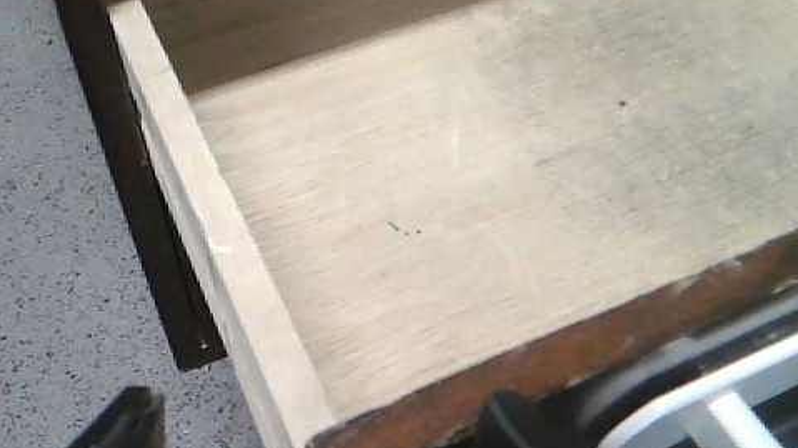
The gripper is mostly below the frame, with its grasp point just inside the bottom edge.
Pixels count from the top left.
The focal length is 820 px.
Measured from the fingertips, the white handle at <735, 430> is 86 mm away.
